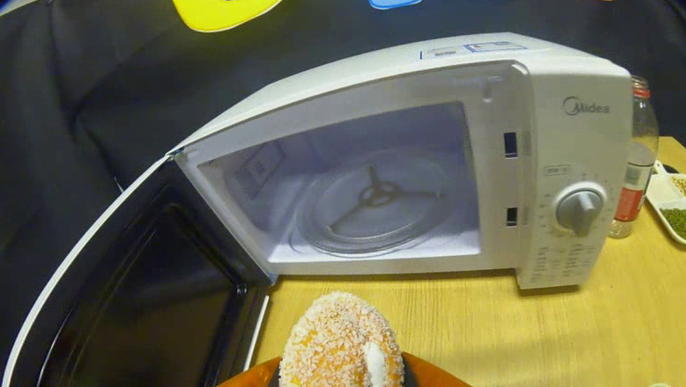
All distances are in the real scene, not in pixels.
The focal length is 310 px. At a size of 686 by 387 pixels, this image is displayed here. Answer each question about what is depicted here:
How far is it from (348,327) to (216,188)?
0.844 ft

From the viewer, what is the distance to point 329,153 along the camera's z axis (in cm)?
55.4

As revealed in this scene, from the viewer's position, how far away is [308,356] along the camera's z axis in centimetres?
10.1

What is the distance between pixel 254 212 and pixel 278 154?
15.7 centimetres

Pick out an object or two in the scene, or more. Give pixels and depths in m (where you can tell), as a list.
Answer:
- bare glass turntable (374, 208)
- bottle (639, 157)
- wooden table (634, 315)
- white microwave (560, 138): 0.145 m
- crumb-coated orange pastry (337, 380): 0.092 m

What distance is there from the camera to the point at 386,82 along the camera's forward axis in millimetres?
185

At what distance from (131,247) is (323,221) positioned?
0.830ft

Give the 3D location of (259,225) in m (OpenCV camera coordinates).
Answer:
(-0.108, 0.044, 0.367)

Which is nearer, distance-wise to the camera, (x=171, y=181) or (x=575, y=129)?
(x=575, y=129)

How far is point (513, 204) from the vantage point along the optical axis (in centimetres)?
22.4

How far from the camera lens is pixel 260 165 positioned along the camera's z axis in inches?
16.79

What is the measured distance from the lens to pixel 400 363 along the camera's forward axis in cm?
10.7

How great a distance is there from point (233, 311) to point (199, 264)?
76 mm

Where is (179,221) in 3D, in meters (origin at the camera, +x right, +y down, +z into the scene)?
(-0.165, 0.027, 0.266)

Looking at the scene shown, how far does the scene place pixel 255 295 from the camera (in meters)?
0.34

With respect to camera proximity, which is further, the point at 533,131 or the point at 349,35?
the point at 349,35

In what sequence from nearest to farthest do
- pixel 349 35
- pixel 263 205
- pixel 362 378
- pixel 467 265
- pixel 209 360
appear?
pixel 362 378, pixel 209 360, pixel 467 265, pixel 263 205, pixel 349 35

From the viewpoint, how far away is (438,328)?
0.26 m
